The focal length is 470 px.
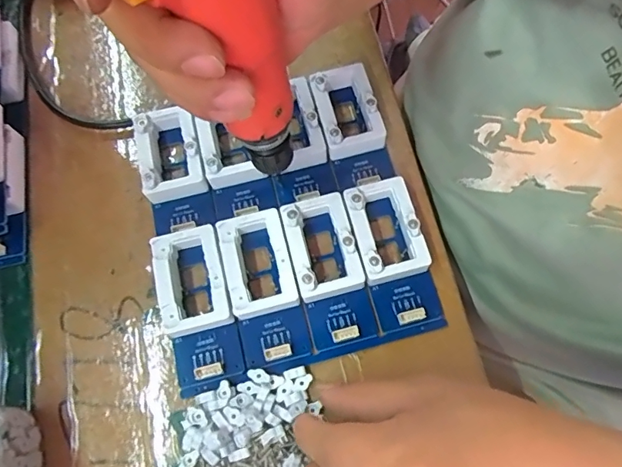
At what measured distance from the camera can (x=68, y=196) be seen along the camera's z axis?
1.069 ft

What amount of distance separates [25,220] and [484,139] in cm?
30.0

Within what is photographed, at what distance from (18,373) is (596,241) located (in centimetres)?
33.7

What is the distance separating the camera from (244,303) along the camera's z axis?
0.278 meters

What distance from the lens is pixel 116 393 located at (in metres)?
0.281

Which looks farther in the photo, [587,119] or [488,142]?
[488,142]

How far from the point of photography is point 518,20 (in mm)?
269

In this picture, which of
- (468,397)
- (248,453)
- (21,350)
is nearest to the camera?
(468,397)

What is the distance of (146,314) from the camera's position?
29.7 cm

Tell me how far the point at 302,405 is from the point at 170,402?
0.258 ft

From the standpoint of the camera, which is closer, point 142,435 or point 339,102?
point 142,435

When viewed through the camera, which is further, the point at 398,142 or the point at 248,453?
the point at 398,142

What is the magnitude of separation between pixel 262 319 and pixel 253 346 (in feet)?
0.055

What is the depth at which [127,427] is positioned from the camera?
0.901 ft

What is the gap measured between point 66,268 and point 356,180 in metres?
0.197

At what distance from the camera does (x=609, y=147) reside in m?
0.224

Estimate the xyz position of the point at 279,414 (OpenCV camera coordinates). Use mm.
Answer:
(-18, 102, 266)

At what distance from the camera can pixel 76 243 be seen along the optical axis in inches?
12.39

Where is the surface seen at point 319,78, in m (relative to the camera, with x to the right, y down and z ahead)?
(0.006, -0.106, 0.321)

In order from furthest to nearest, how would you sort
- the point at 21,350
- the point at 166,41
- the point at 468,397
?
the point at 21,350 → the point at 468,397 → the point at 166,41

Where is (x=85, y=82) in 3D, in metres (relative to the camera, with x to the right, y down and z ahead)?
(-0.164, -0.110, 0.350)

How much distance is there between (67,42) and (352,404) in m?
0.337

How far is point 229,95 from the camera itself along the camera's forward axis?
18.6 centimetres
